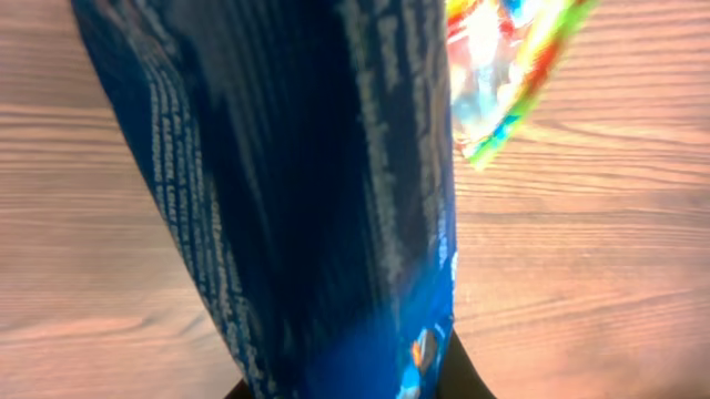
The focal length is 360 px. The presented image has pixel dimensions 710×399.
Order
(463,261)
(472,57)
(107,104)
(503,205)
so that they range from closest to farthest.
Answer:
1. (472,57)
2. (107,104)
3. (503,205)
4. (463,261)

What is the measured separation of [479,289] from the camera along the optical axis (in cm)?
31.6

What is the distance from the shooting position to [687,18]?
0.755 ft

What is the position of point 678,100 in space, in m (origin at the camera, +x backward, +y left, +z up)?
(-0.256, -0.231, 0.072)

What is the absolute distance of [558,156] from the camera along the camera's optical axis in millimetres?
265

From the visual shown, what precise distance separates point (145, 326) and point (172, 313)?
0.084 feet

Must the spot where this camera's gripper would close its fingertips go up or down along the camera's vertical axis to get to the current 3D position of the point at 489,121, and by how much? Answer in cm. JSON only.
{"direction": "up", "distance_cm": 7.8}

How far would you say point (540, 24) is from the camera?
172mm

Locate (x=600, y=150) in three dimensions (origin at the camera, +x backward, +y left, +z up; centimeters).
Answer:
(-26.7, -18.2, 3.8)

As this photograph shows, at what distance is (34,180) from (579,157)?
0.368 m

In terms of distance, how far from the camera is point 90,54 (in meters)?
0.196

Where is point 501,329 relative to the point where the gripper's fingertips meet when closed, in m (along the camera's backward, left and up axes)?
(-0.251, -0.141, -0.091)

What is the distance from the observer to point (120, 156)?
220 millimetres

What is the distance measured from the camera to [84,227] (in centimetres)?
23.8

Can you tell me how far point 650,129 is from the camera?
0.869ft

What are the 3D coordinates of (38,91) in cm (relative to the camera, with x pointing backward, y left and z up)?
(-19.7, 17.6, 6.1)

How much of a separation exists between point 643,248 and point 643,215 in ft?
0.128

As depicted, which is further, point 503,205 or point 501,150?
point 503,205

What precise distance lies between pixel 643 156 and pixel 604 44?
10.2 cm

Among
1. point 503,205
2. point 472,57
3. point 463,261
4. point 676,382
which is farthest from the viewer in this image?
point 676,382

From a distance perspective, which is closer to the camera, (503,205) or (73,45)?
(73,45)

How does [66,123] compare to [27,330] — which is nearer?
[66,123]

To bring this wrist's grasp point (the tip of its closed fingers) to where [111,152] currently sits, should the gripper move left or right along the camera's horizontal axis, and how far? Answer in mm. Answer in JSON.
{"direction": "left", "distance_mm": 148}

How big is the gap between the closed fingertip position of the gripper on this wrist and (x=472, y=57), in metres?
0.144

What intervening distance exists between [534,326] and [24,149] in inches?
16.69

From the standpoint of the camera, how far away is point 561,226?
0.296 meters

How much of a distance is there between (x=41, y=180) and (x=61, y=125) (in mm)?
40
